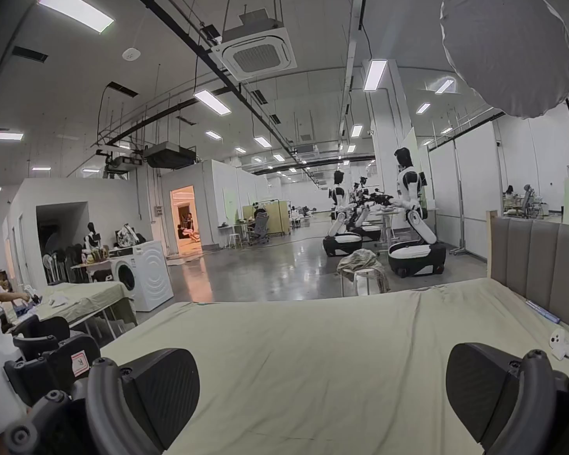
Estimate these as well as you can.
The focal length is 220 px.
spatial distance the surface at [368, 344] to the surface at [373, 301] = 37.6 centimetres
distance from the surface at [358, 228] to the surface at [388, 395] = 483.1 centimetres
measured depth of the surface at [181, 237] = 802.6 centimetres
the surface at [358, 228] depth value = 498.5 centimetres
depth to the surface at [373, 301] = 98.3 centimetres
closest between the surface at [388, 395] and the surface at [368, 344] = the surface at [388, 395]
